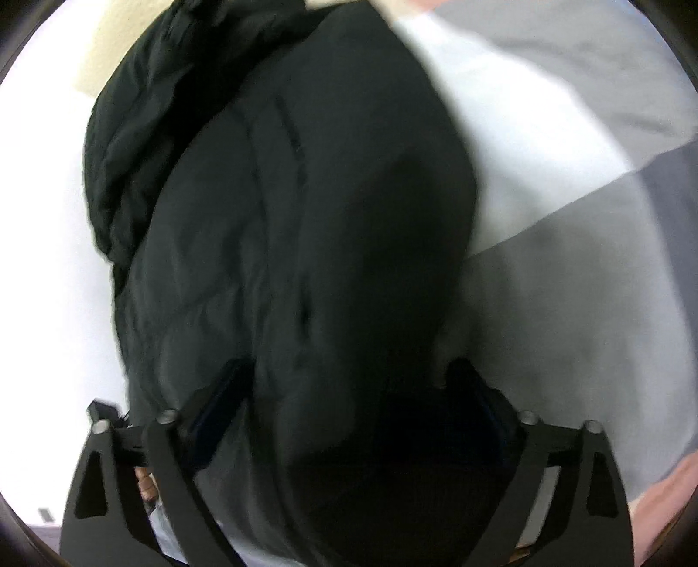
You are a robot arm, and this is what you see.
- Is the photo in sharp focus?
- No, the photo appears soft and blurry.
- What's the camera depth reading for the point at (x=410, y=371)? Round it. Reply in plain English.
- Measured from the camera, the point at (x=410, y=371) is 4 inches away.
- Could you estimate how far the point at (x=192, y=409) is from the camera? Round it. Reply in plain English.
- The z-distance from the camera to the point at (x=192, y=409) is 3 inches.
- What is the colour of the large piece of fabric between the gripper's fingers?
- Black or very dark grey.
- Check whether the distance from the camera to the grey cover at (x=566, y=306) is below 6 inches.
- yes
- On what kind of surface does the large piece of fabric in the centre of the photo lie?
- The fabric lies on a surface patterned with grey and white areas.
- Depth of the point at (x=527, y=255) from the viewer? Round it. Reply in plain English.
- Along the camera's viewing axis, the point at (x=527, y=255) is 3 inches out.
